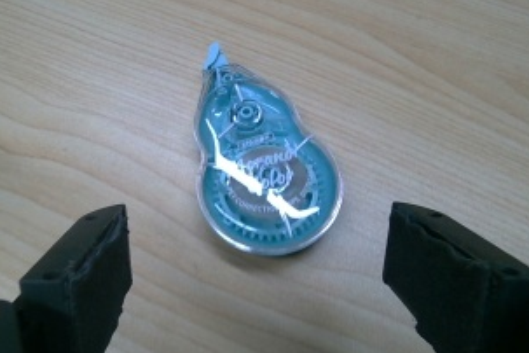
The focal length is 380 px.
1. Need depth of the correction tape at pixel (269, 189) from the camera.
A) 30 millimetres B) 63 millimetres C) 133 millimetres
C
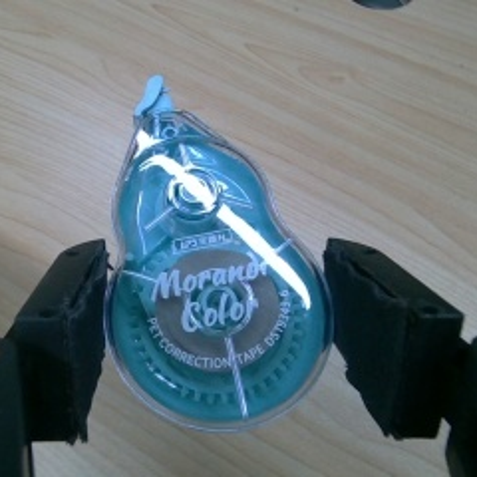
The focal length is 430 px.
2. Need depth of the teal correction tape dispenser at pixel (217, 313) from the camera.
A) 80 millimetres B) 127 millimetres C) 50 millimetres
A
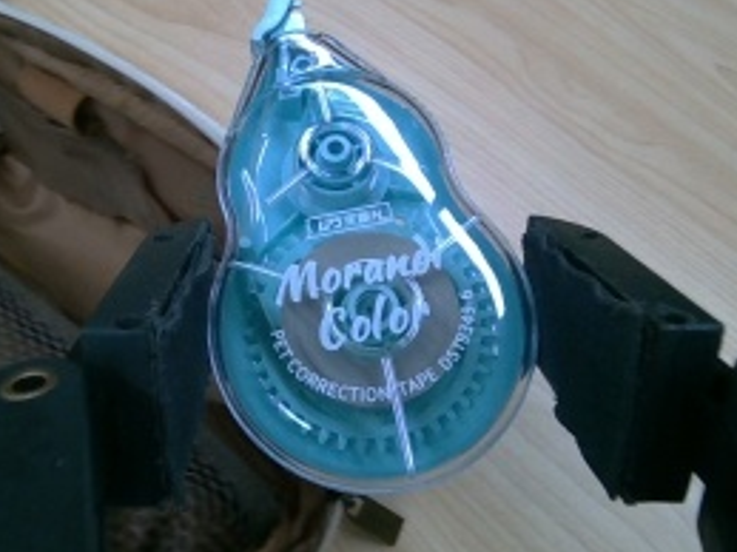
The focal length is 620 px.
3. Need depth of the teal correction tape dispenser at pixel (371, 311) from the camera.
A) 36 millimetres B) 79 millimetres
B
